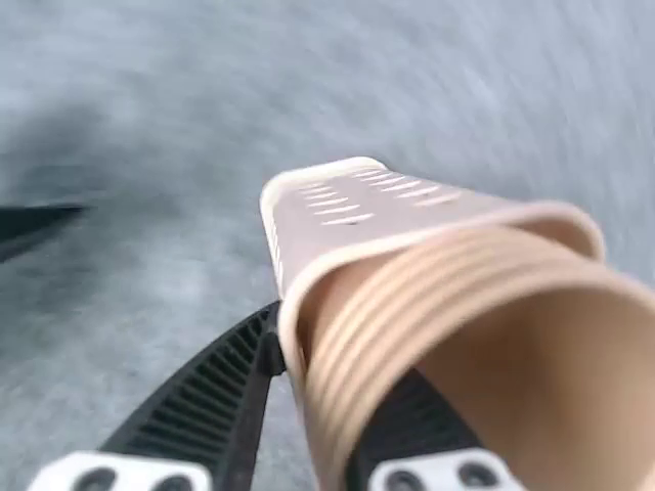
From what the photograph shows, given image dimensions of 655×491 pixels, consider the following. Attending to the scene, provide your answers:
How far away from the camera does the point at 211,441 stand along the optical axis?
8.2 cm

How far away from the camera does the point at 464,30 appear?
10.98 inches

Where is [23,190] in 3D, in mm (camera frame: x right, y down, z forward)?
(-165, -29, 243)

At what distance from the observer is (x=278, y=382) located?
27.9cm

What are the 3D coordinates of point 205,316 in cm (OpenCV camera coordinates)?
(-7.6, 4.1, 26.7)

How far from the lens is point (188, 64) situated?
0.25 meters

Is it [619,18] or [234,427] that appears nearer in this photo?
[234,427]

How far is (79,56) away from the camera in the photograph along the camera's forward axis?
0.24 meters

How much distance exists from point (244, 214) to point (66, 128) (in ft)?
0.33

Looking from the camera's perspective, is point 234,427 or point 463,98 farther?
point 463,98

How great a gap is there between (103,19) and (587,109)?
29.1 centimetres

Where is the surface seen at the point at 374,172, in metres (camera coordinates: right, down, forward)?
(0.021, -0.043, 0.267)

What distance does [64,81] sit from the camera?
0.24 metres

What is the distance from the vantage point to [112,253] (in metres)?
0.25

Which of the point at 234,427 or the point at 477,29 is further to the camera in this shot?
the point at 477,29

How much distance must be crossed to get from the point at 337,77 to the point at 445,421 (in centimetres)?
22.3

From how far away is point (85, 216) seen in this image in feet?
0.82

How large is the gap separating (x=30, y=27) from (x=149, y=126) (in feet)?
0.25

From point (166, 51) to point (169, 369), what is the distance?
0.18 metres

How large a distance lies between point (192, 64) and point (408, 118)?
4.97 inches

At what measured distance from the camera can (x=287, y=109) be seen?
26.4 cm
